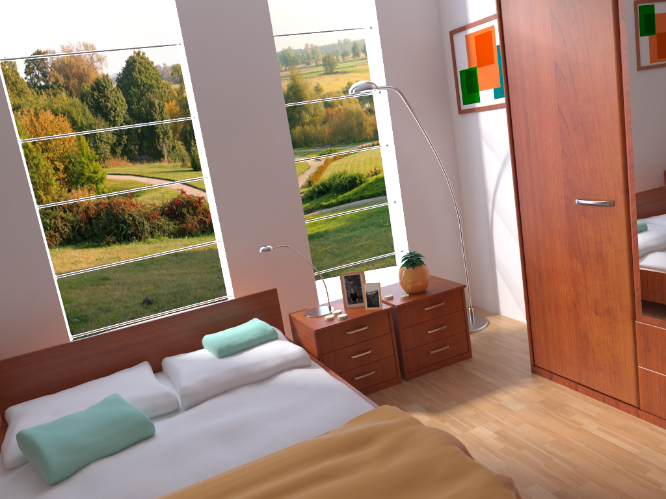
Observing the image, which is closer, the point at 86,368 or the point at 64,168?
the point at 86,368

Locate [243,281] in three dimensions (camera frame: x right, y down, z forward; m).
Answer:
(-0.52, 0.18, 3.36)

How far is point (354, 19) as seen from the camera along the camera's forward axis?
5.27 m

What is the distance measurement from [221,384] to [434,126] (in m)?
2.21

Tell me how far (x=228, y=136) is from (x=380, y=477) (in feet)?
7.04

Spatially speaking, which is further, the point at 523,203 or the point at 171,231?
the point at 171,231

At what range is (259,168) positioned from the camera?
10.9 ft

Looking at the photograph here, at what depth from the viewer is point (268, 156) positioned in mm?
3338

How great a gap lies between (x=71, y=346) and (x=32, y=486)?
34.7 inches

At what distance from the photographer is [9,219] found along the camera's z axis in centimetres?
284

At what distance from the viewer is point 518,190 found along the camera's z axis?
273cm

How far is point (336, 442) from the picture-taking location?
1.90 m

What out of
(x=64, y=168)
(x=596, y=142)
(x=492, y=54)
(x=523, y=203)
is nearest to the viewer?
(x=596, y=142)

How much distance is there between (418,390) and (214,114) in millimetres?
1842

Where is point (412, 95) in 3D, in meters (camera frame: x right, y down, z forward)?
(0.51, -0.98, 3.68)

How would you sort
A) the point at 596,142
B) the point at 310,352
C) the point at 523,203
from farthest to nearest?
1. the point at 310,352
2. the point at 523,203
3. the point at 596,142

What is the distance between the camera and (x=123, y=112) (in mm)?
4931

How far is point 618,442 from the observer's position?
7.37ft

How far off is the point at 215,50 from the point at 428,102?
139cm

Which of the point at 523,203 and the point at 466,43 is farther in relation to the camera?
the point at 466,43

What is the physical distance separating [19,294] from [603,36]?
2.87 meters

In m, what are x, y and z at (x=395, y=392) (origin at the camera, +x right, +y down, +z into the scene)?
(0.32, 0.73, 2.97)

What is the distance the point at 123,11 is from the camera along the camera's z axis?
4.83 metres
